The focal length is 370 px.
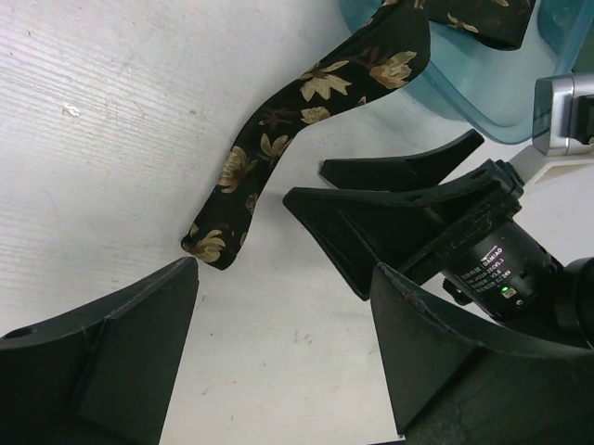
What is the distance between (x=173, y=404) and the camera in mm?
276

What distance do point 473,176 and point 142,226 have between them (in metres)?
0.203

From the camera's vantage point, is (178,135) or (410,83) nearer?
(178,135)

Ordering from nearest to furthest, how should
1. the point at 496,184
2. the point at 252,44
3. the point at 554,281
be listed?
the point at 496,184
the point at 554,281
the point at 252,44

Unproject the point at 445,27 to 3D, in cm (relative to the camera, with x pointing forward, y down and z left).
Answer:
(35.0, -19.3, -14.5)

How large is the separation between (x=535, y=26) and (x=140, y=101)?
1.491 feet

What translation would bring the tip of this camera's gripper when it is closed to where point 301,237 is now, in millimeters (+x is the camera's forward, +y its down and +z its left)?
(159, -8, -10)

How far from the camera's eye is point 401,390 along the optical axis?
10.5 cm

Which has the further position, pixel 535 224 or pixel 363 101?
pixel 535 224

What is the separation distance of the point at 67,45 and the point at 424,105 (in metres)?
0.297

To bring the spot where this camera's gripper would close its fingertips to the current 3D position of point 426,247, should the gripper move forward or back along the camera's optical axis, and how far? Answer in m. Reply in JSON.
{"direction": "forward", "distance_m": 0.042}

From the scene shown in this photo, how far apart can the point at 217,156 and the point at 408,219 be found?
0.140 metres

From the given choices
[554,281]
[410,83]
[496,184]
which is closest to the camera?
[496,184]

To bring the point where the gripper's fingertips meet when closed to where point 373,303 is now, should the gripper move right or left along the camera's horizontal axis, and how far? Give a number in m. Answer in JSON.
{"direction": "right", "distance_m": 0.036}

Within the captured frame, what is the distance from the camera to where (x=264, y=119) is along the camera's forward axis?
25.5cm

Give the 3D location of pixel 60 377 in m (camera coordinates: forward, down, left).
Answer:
(0.065, 0.027, 0.042)

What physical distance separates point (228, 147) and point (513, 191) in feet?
0.596

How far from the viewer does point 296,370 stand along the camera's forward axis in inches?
13.08

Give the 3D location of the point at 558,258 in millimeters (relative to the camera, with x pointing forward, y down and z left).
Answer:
(556, 49, -405)

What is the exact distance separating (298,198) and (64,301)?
160mm

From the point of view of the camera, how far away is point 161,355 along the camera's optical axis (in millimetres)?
112

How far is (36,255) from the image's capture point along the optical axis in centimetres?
21.5

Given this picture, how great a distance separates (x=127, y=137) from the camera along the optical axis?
228mm

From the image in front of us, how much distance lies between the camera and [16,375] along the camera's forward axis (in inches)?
2.16

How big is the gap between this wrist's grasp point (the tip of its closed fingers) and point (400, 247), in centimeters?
8.6

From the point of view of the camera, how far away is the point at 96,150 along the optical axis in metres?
0.221

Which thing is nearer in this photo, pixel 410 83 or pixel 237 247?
pixel 237 247
